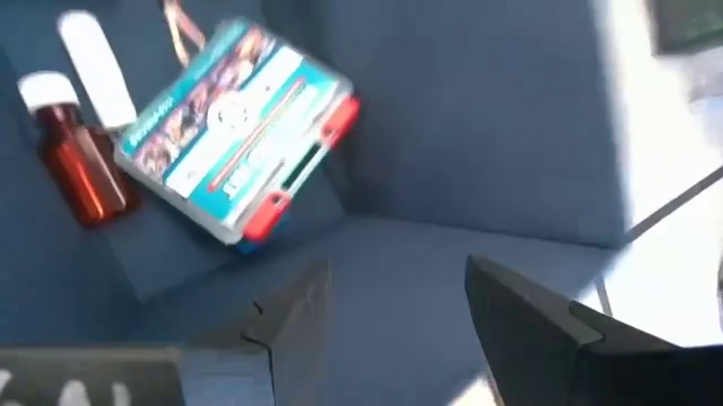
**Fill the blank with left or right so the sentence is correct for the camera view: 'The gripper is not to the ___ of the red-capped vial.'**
Left

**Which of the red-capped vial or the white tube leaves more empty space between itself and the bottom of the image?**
The white tube

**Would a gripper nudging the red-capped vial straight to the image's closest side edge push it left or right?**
Left

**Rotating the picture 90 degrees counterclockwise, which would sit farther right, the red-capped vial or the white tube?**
The red-capped vial

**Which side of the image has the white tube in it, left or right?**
Left

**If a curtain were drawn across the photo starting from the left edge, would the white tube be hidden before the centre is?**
Yes

